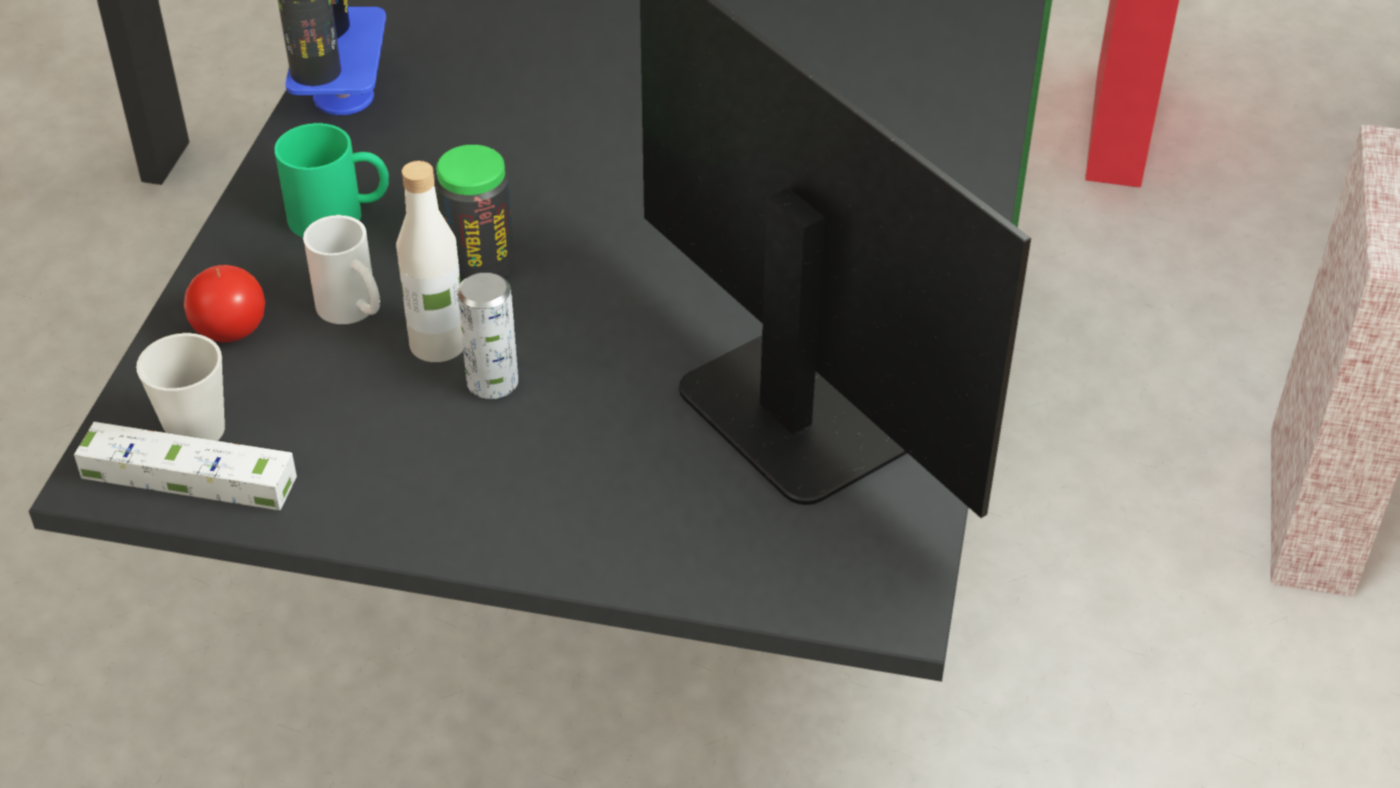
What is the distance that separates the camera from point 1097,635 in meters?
2.805

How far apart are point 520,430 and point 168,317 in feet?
1.396

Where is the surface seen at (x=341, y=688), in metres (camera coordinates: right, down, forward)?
(-0.496, 0.407, 2.731)

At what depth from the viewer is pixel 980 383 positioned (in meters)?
1.722

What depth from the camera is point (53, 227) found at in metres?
3.439

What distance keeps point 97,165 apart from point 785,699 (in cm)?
169.0

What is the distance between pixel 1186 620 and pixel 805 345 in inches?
45.20

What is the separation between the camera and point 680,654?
2777 millimetres

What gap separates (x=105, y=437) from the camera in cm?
195.1

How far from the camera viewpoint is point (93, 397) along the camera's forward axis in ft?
10.296

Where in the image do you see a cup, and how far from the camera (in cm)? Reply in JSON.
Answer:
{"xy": [185, 385], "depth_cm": 200.3}

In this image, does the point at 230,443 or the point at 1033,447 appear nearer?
the point at 230,443

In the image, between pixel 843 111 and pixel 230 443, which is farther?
pixel 230 443

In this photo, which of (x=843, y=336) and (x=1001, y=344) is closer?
(x=1001, y=344)

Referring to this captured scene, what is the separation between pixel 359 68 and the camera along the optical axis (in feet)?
7.649

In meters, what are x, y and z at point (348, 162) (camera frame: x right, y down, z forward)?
(-0.388, -0.256, 2.182)

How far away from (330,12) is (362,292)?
36.8 cm

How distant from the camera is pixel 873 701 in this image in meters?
2.720
